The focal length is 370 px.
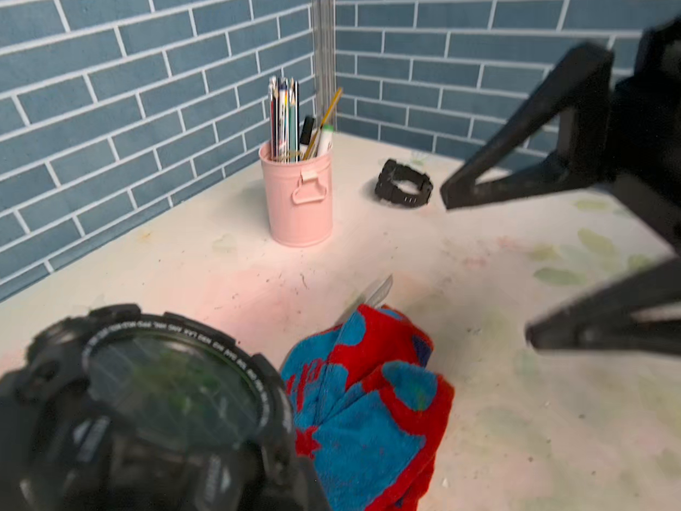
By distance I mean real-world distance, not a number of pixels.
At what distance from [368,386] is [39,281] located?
1.537 feet

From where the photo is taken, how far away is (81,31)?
425 mm

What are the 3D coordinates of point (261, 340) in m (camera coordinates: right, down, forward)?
(-0.085, 0.083, 0.375)

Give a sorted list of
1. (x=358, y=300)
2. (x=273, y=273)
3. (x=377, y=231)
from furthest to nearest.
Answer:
(x=377, y=231), (x=273, y=273), (x=358, y=300)

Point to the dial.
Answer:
[172, 385]

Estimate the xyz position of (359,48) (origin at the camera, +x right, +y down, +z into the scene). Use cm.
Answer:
(3.1, -38.6, 74.6)

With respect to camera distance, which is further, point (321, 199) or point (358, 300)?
point (321, 199)

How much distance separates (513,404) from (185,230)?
0.451 metres

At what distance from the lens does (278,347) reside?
1.208 feet

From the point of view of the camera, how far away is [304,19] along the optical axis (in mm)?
736

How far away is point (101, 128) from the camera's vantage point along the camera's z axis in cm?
48.4

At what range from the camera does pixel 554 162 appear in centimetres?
19.1

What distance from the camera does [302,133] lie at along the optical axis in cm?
46.7

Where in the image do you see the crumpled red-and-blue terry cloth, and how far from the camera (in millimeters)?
(367, 414), 266 millimeters

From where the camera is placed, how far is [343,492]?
24.1 cm

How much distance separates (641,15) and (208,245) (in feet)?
1.997

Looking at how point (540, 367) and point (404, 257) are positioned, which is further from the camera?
point (404, 257)

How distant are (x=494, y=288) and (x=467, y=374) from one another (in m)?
0.119

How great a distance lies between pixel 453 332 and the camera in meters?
0.391
